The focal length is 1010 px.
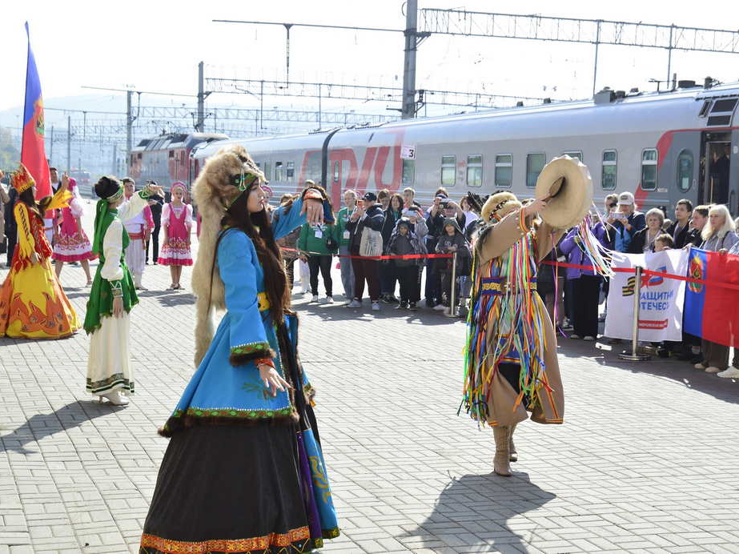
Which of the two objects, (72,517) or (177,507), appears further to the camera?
(72,517)

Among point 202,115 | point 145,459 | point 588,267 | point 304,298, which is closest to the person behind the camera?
point 145,459

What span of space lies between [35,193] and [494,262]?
6132 mm

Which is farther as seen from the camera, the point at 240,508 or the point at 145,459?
the point at 145,459

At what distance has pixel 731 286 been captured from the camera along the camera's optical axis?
10.4m

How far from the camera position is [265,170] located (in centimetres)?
3810

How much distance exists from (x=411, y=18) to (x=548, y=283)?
16.5 m

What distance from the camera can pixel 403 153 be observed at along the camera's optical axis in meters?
24.3

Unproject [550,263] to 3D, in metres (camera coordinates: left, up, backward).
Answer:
(-2.27, 0.17, -12.67)

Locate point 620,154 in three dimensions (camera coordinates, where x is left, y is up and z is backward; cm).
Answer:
(-474, 230, -1899)

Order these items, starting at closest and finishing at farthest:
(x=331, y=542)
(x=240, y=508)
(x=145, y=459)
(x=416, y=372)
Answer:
(x=240, y=508), (x=331, y=542), (x=145, y=459), (x=416, y=372)

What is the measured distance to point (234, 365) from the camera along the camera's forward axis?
4541 mm

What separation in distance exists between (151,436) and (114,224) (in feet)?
6.55

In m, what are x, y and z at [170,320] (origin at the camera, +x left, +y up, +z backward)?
(2.66, -0.58, -13.55)

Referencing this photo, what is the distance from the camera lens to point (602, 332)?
44.9ft

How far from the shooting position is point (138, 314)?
14.1m

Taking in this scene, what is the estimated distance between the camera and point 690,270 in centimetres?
1122

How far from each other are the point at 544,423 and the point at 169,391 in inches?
147

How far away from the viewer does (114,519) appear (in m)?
5.54

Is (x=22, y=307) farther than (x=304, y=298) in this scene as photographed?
No

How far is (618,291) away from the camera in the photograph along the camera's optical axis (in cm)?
1198

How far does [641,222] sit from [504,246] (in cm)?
767

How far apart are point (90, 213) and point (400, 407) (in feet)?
136
